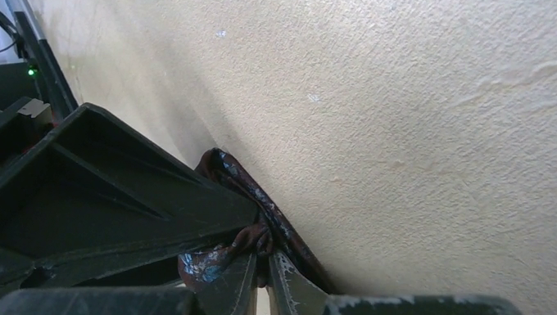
Operator: I need to know: is pixel column 271, row 236 over 19 centimetres from the camera?
Options: Yes | No
Robot: No
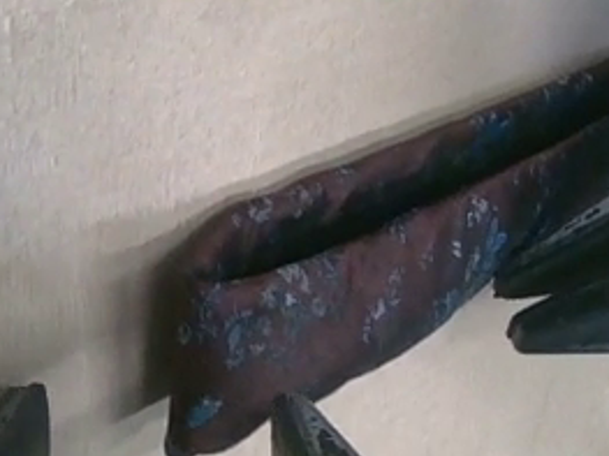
Operator: I need to know: is pixel column 563, row 24 over 20 centimetres from the camera?
Options: No | Yes
Robot: Yes
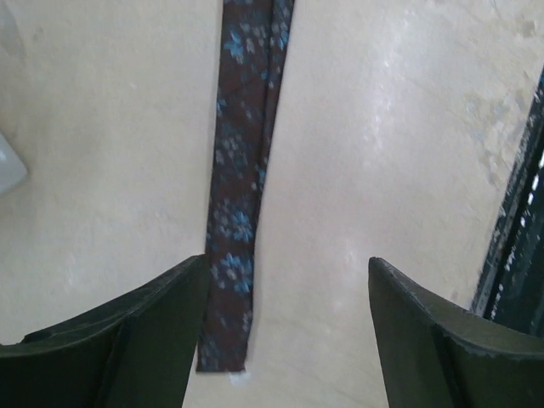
Operator: I need to know: is pixel column 288, row 115 over 40 centimetres from the camera?
Options: Yes | No
Robot: No
